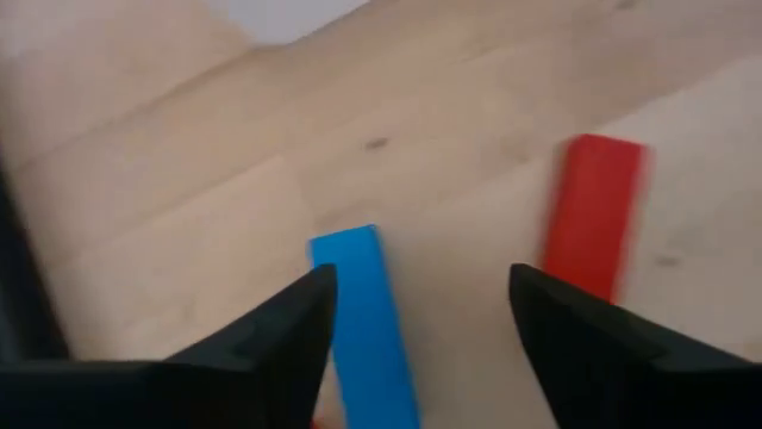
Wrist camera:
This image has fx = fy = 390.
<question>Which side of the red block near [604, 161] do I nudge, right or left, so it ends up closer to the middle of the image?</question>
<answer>right</answer>
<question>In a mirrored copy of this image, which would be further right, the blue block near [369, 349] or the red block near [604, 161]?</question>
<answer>the blue block</answer>
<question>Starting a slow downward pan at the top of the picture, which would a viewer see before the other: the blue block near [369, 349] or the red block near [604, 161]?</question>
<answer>the red block</answer>
